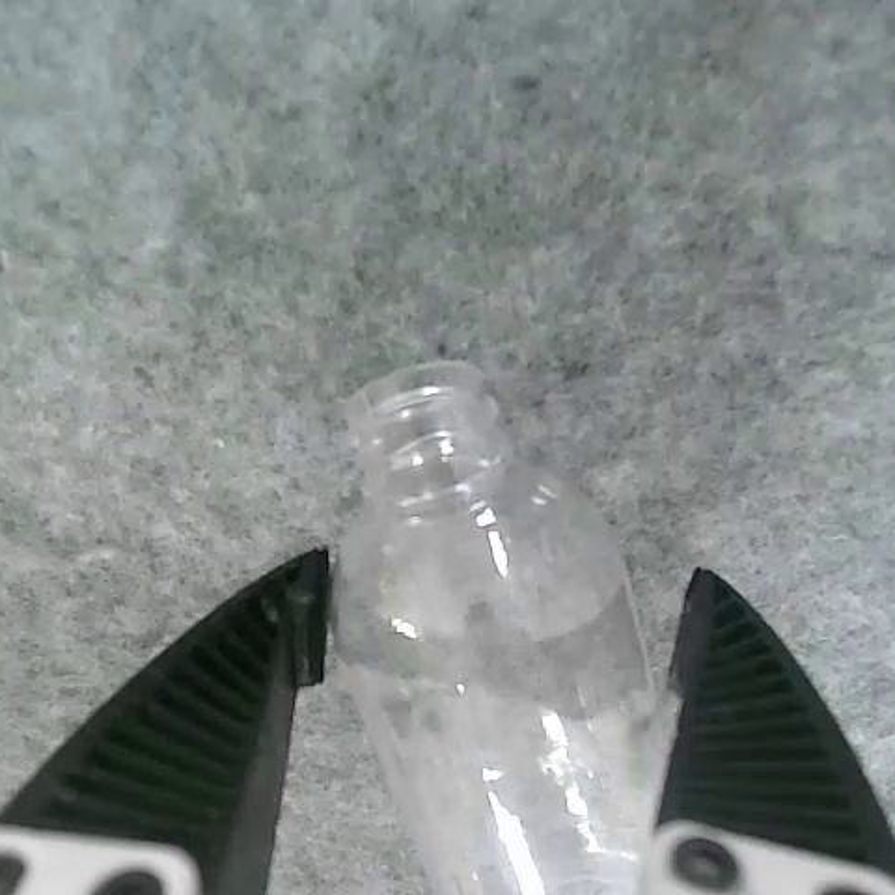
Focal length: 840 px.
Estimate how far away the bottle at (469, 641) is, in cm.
13.9
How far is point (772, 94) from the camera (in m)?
0.111
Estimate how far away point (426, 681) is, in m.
0.135
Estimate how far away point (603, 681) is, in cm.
13.6
